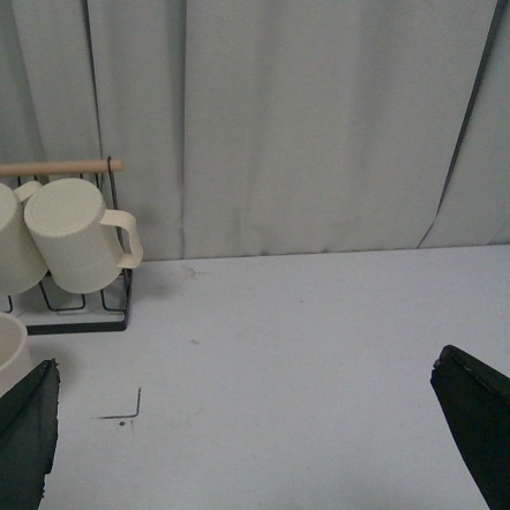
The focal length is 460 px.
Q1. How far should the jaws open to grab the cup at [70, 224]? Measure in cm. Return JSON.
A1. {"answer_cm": 8.4}

